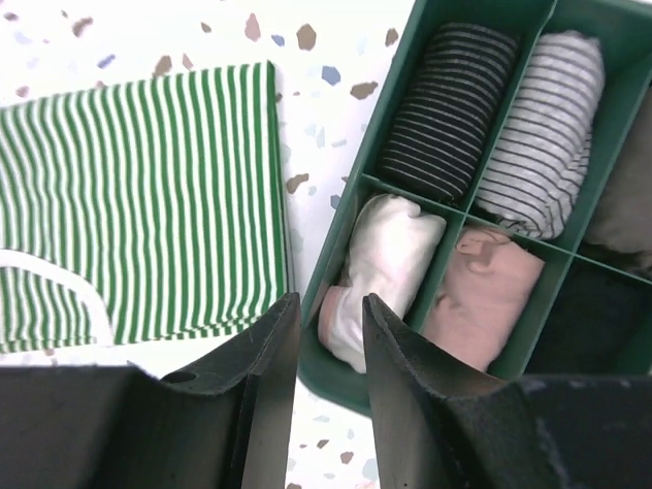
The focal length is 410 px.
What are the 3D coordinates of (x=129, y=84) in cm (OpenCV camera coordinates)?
(-14.5, -11.9, 30.2)

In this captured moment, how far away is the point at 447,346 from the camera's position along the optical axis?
9.80 inches

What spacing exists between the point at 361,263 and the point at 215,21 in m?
0.209

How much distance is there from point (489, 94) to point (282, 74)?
145 mm

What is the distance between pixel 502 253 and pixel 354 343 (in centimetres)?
10.3

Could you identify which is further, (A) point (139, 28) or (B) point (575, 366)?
(A) point (139, 28)

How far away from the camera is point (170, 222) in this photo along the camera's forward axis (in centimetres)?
30.3

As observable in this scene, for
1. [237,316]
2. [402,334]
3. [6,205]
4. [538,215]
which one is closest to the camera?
[402,334]

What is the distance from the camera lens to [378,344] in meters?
0.105

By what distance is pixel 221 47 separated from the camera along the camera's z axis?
29.8cm

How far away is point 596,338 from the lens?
221 millimetres

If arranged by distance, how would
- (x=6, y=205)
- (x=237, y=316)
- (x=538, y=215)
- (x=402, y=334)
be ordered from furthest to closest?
(x=6, y=205), (x=237, y=316), (x=538, y=215), (x=402, y=334)

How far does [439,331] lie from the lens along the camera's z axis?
25.1 cm

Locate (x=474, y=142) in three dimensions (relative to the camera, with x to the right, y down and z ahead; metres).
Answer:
(0.083, -0.057, 0.225)

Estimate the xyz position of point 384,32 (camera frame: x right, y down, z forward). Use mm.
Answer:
(41, -148, 284)

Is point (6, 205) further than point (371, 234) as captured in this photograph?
Yes

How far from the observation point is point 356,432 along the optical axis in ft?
0.979

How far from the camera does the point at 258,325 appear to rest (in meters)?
0.107

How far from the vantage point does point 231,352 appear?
0.292 ft

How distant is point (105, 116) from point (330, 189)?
178 mm

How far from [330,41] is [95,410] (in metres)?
0.302

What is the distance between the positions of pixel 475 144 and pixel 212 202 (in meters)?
0.183
